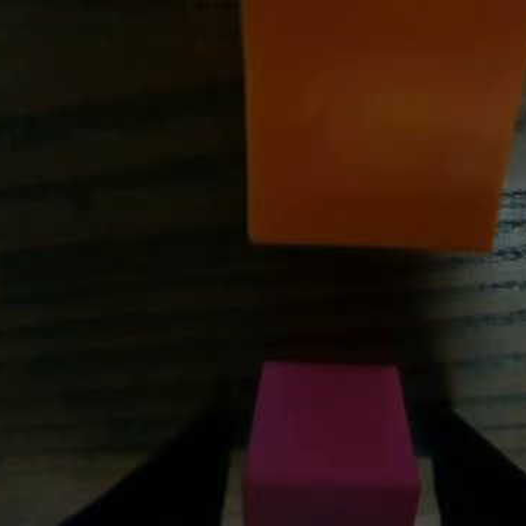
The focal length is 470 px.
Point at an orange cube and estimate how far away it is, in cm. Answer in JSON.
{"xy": [385, 78], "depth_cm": 4.2}
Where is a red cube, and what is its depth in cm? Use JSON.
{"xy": [329, 475], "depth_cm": 6.6}
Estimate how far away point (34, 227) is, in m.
0.078
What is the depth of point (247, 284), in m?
0.082
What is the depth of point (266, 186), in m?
0.046
